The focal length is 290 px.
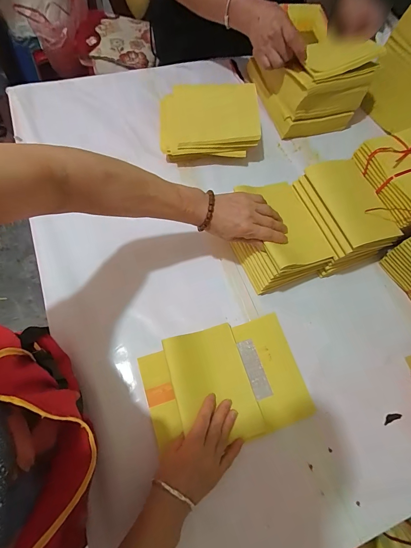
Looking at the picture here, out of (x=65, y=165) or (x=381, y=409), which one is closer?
(x=65, y=165)

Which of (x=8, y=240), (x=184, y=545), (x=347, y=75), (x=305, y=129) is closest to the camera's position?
(x=184, y=545)

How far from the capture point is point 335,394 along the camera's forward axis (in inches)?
17.83

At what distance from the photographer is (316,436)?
0.430 m

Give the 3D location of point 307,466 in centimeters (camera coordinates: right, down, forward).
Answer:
(14.4, 27.3, 41.7)

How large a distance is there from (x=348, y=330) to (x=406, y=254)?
0.167 m

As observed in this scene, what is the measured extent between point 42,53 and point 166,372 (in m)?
1.652

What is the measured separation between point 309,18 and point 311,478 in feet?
3.030

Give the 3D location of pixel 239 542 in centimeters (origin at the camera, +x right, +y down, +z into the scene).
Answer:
(4.5, 35.0, 38.4)

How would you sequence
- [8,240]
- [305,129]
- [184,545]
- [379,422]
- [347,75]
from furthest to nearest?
[8,240]
[305,129]
[347,75]
[379,422]
[184,545]

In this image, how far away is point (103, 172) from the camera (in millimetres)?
314

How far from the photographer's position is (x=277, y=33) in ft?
1.834

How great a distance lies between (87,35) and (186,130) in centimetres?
81.5

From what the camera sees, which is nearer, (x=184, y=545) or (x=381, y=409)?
(x=184, y=545)

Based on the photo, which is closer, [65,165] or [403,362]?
[65,165]

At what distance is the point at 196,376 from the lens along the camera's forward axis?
41.9 cm

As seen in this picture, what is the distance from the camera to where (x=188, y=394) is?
1.318 ft

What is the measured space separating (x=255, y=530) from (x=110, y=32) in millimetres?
1521

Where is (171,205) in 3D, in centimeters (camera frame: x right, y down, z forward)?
(-4.4, -9.0, 38.6)

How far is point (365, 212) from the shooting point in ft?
1.526

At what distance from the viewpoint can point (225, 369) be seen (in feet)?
1.445

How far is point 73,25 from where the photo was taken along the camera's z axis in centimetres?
107.3

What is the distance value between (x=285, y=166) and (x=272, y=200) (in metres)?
0.204
